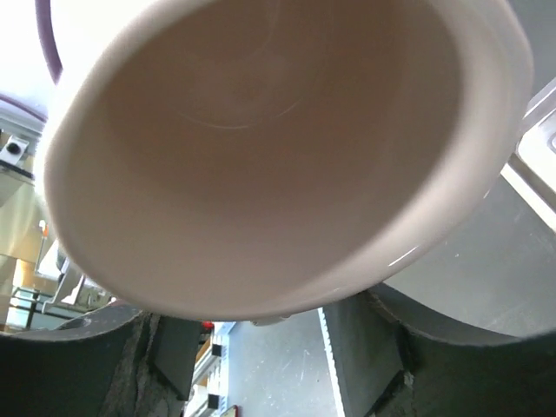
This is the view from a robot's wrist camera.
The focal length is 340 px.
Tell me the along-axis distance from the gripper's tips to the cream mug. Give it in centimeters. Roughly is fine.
4 cm

